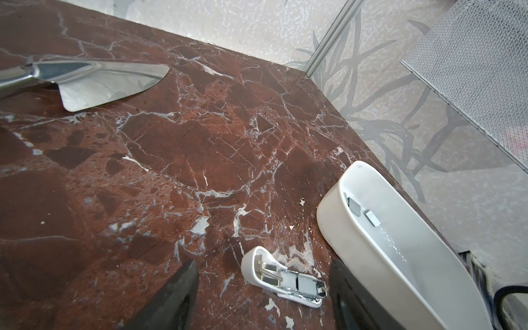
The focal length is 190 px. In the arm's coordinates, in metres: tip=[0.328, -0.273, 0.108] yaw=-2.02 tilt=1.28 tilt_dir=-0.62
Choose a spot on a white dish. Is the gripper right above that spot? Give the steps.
White dish: pixel (331, 228)
Where the gripper would land: (205, 305)
Error right in the picture ≈ 0.143 m
Error up in the picture ≈ 0.082 m
Picture right, in the arm's axes = (cos(yaw), sin(yaw)) = (cos(-2.02), sin(-2.02)) = (-0.434, -0.901)
Picture up, in the arm's axes = (-sin(yaw), cos(yaw)) = (0.901, -0.434)
Move = error right × picture right + error up × picture up = 0.143 × (-0.434, -0.901) + 0.082 × (0.901, -0.434) = (0.012, -0.164) m
Target = tip + move = (0.328, -0.273) + (0.012, -0.164) = (0.340, -0.437) m
Length of the move = √(0.012² + (-0.164)²) = 0.164 m
Lined up (within 0.02 m)? 0.164 ≥ 0.02, so no
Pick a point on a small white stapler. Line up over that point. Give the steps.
Small white stapler: pixel (282, 280)
Where the gripper would land: (205, 305)
Error right in the picture ≈ 0.069 m
Error up in the picture ≈ 0.021 m
Picture right, in the arm's axes = (cos(yaw), sin(yaw)) = (cos(-2.02), sin(-2.02)) = (-0.434, -0.901)
Picture up, in the arm's axes = (-sin(yaw), cos(yaw)) = (0.901, -0.434)
Move = error right × picture right + error up × picture up = 0.069 × (-0.434, -0.901) + 0.021 × (0.901, -0.434) = (-0.011, -0.071) m
Target = tip + move = (0.328, -0.273) + (-0.011, -0.071) = (0.317, -0.344) m
Length of the move = √((-0.011)² + (-0.071)²) = 0.072 m
Lined up already (within 0.02 m)? 0.072 ≥ 0.02, so no
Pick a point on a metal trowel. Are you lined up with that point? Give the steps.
Metal trowel: pixel (99, 82)
Where the gripper would land: (205, 305)
Error right in the picture ≈ -0.163 m
Error up in the picture ≈ 0.177 m
Picture right, in the arm's axes = (cos(yaw), sin(yaw)) = (cos(-2.02), sin(-2.02)) = (-0.434, -0.901)
Picture up, in the arm's axes = (-sin(yaw), cos(yaw)) = (0.901, -0.434)
Move = error right × picture right + error up × picture up = -0.163 × (-0.434, -0.901) + 0.177 × (0.901, -0.434) = (0.230, 0.070) m
Target = tip + move = (0.328, -0.273) + (0.230, 0.070) = (0.558, -0.203) m
Length of the move = √(0.230² + 0.070²) = 0.240 m
Lined up (within 0.02 m)? 0.240 ≥ 0.02, so no
